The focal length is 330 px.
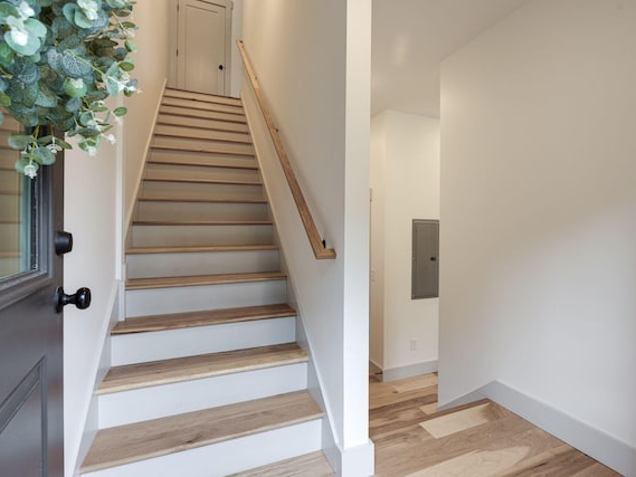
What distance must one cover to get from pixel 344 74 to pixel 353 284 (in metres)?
0.88

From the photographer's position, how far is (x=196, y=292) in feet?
6.45

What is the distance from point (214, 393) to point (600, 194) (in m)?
2.05

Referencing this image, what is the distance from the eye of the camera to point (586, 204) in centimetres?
154

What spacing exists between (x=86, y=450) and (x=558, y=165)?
247cm

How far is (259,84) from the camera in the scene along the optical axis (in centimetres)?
288

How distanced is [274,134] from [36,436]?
177 centimetres

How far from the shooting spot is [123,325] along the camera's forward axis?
1727 mm

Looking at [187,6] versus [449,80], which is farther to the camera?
[187,6]

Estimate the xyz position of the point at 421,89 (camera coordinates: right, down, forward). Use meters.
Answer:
(0.95, -1.36, 2.97)

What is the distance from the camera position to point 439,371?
8.37 feet

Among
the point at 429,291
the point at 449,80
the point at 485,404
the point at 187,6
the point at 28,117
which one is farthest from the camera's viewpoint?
the point at 187,6

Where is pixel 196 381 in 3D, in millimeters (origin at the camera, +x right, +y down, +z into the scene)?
(-574, 677, 1562)

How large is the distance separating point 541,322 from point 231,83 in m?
5.30

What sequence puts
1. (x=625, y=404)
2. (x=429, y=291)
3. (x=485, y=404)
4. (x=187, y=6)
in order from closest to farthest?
1. (x=625, y=404)
2. (x=485, y=404)
3. (x=429, y=291)
4. (x=187, y=6)

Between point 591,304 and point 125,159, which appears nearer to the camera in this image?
point 591,304

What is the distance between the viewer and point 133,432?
1.41 meters

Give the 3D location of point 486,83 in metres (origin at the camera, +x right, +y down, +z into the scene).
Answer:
(1.10, -1.01, 2.11)

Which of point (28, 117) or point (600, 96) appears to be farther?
point (600, 96)

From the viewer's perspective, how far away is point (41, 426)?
0.72m

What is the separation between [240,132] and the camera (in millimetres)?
3660

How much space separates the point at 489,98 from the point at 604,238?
112 cm

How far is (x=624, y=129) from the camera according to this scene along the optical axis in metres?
1.40
